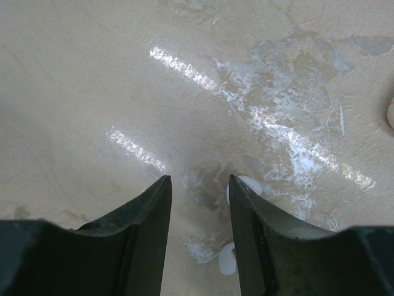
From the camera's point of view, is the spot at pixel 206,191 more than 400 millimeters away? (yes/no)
no

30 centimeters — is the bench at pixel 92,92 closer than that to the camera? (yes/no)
yes

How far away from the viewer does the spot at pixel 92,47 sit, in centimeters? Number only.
19.4

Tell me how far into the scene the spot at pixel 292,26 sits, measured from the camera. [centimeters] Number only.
16.6

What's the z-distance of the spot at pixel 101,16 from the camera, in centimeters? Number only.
19.1

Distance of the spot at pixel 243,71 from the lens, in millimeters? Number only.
173

